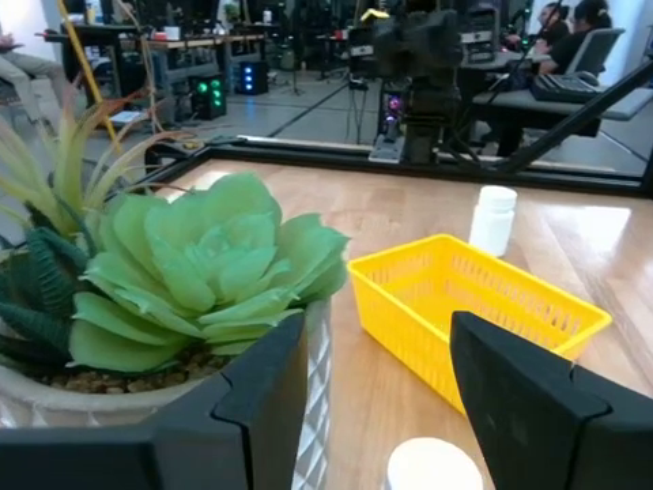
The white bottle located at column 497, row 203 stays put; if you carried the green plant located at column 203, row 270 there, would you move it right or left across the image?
Right.
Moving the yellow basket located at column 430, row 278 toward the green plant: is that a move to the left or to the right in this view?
Left.
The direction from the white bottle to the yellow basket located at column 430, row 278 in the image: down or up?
Down.
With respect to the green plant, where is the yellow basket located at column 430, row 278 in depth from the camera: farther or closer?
Farther.
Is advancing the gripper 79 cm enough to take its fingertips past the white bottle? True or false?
True.
